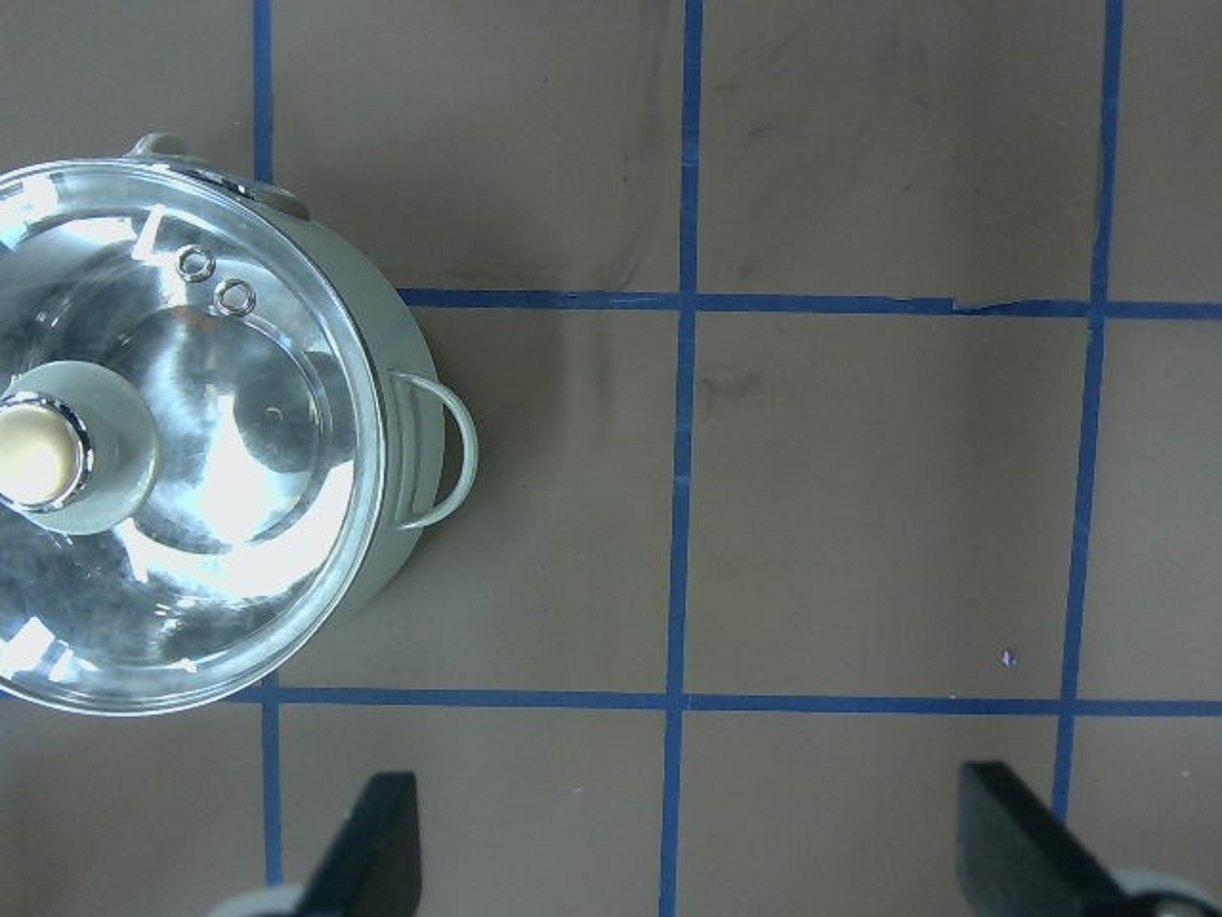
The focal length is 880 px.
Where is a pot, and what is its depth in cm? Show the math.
Position in the image: (222, 421)
Edge pixels: (238, 178), (238, 688)
Apparent size = 688 − 178 = 510 px
Actual size ≈ 22.4 cm
Depth = focal length × actual size ÷ apparent size = 880 × 22.4 ÷ 510 = 38.7 cm
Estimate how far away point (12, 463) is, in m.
0.320
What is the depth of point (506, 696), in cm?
53.4
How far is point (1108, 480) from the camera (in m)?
0.520
